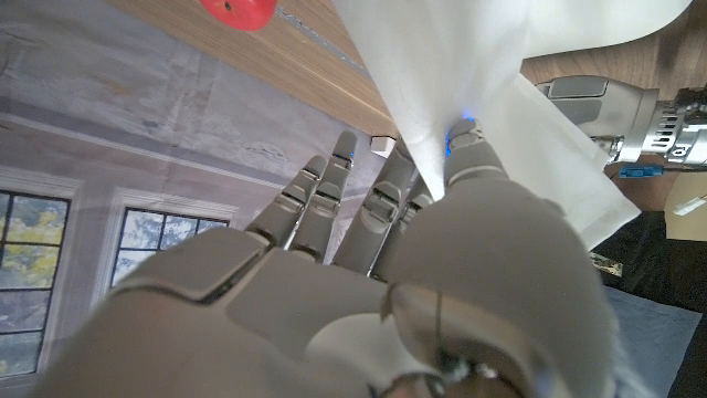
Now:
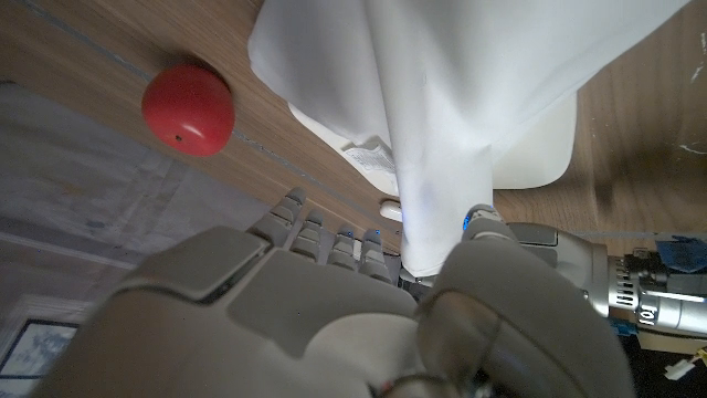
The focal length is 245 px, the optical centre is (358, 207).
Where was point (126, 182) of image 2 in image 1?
[164, 80]
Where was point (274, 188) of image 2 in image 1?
[308, 80]
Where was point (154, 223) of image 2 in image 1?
[200, 123]
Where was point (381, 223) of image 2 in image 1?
hidden
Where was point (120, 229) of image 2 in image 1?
[173, 128]
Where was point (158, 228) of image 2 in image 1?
[204, 127]
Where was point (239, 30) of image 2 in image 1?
out of view
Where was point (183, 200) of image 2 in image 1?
[221, 98]
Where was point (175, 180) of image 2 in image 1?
[208, 76]
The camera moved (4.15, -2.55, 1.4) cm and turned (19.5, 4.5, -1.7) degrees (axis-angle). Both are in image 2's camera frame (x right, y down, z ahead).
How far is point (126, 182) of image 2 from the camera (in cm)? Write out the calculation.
Same point in image 1: (164, 80)
Lens distortion: small, but non-square pixels can throw off triangulation
Estimated depth ≈ 43.9 cm
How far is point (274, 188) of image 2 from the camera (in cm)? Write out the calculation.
Same point in image 1: (308, 80)
Lens distortion: small, but non-square pixels can throw off triangulation
Estimated depth ≈ 51.3 cm
